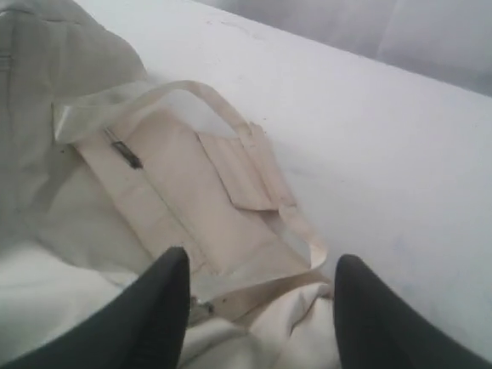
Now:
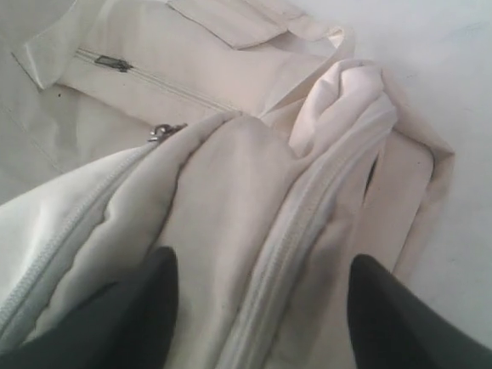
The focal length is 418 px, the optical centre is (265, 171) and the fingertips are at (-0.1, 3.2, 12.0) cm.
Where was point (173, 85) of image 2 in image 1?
[169, 205]
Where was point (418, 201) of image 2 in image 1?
out of view
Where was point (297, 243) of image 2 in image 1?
out of view
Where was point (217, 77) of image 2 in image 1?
[208, 222]
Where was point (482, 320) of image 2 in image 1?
out of view
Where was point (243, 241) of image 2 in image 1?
out of view
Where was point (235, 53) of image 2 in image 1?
[231, 210]
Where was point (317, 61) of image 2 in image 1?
[294, 261]
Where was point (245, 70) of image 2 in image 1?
[233, 229]
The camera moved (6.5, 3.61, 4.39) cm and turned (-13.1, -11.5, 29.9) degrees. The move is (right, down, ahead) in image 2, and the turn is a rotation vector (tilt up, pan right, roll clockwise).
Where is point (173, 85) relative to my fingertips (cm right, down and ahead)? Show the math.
Match in image 1: (169, 205)
Lens distortion: small
With the camera's turn undone = (169, 205) rotated by (13.1, 11.5, -29.9) degrees = (256, 134)
Disparity in x = 256 − 173 = 83 px
Pixels from centre = 256 − 265 = -9 px
Depth = (focal length × move right − pixels from centre × move ahead) ÷ disparity = (418 × 6.5 − (-9) × 4.39) ÷ 83 = (2717 − (-39.51)) ÷ 83 = 2756.51 ÷ 83 = 33.2 cm
Right of the camera = (x − centre x) × depth ÷ focal length = (173 − 265) × 33.2 ÷ 418 = -7.3 cm
Down from the camera = (y − centre y) × depth ÷ focal length = (85 − 171) × 33.2 ÷ 418 = -6.8 cm
From the fingertips = (right, down, depth) − fingertips = (-7.3, -6.8, 33.2) − (-0.1, 3.2, 12.0) = (-7.2, -10.0, 21.2) cm
Between the fingers? no
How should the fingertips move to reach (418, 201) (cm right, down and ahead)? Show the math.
Match in image 1: out of view, so can't triangulate
Depth ≈ 28.0 cm
Right of the camera = (x − centre x) × depth ÷ focal length = (418 − 265) × 28.0 ÷ 418 = 10.2 cm
Down from the camera = (y − centre y) × depth ÷ focal length = (201 − 171) × 28.0 ÷ 418 = 2.0 cm
From the fingertips = (right, down, depth) − fingertips = (10.2, 2.0, 28.0) − (-0.1, 3.2, 12.0) = (10.3, -1.2, 16.0) cm
Between the fingers? no
